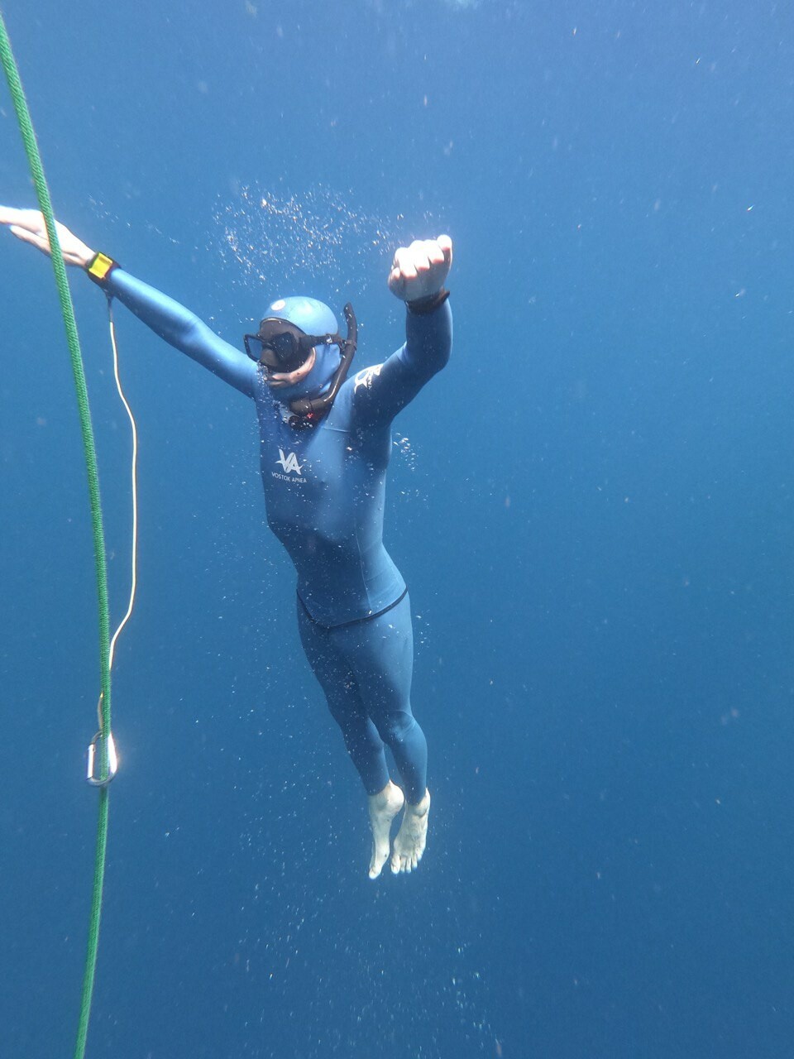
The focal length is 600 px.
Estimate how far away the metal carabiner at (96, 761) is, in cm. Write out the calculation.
Opposite edges: (99, 732), (99, 787)
True span ≈ 14.4 cm
Span in pixels = 787 − 732 = 55 px
Distance = focal length × true span / span in pixels = 600 × 14.4 / 55 = 157.1 cm
